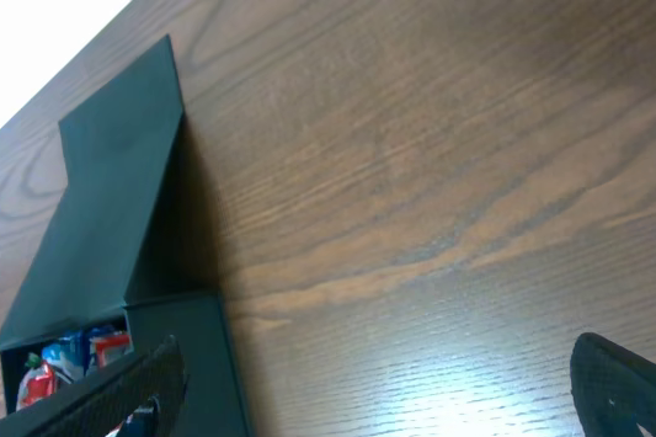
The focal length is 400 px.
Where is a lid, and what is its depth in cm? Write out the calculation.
Pixel: (120, 128)
Edge pixels: (61, 332), (144, 54)
Size in the image = √((144 − 61)² + (332 − 54)²) = 290 px
True size ≈ 26.4 cm
Depth = focal length × true size ÷ size in the image = 400 × 26.4 ÷ 290 = 36.4 cm
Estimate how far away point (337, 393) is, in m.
0.28
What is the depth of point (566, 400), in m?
0.21
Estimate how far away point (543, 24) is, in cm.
22.2
